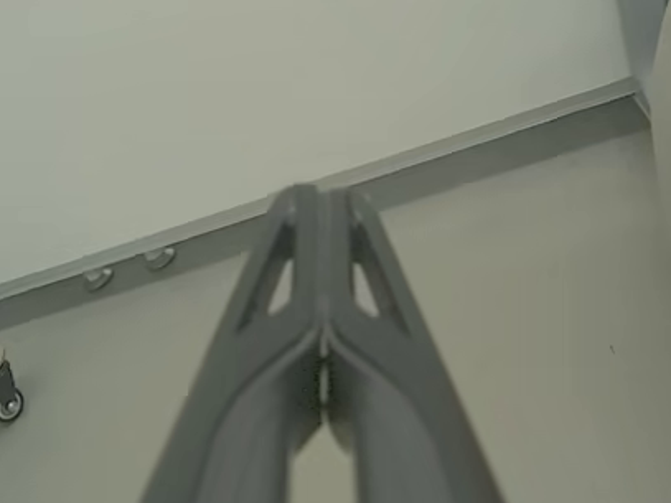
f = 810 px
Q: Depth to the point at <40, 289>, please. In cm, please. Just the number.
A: 101.5
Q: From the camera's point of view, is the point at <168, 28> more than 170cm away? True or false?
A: False.
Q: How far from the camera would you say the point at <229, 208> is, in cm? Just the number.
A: 85.6
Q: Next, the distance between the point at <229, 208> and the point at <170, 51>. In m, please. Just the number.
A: 0.192
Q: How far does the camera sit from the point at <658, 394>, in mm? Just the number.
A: 615
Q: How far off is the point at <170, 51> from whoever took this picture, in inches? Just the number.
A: 28.8
